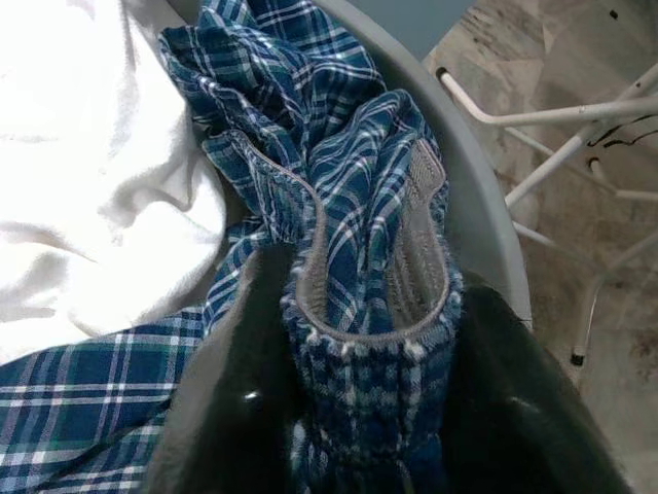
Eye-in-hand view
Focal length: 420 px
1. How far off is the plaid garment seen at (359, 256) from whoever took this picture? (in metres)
The plaid garment seen at (359, 256) is at a depth of 0.083 m.
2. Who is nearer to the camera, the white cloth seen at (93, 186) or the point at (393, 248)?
Looking at the white cloth seen at (93, 186) and the point at (393, 248), what sits nearer the lens is the point at (393, 248).
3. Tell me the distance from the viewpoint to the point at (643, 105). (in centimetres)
The point at (643, 105) is at a depth of 68.3 cm.
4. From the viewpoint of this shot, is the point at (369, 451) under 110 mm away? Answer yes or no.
Yes
